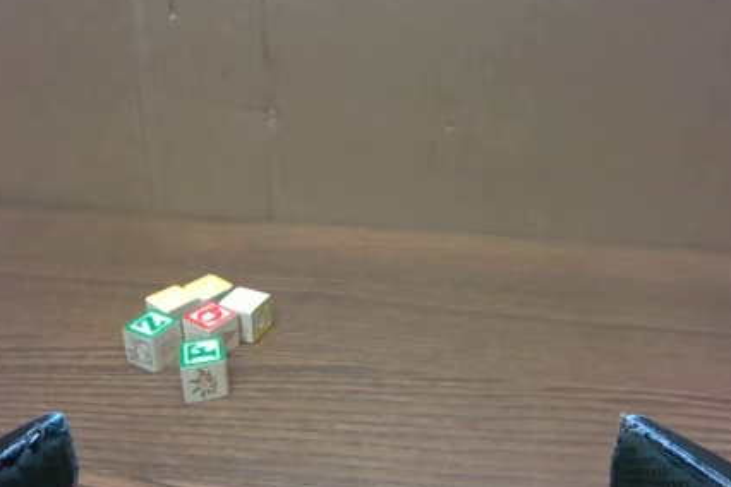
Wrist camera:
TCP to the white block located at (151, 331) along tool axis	26.0 cm.
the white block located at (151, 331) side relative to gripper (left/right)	Left.
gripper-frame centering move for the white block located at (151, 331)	13.6 cm to the left, then 15.2 cm down.
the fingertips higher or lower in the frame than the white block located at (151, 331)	Lower.
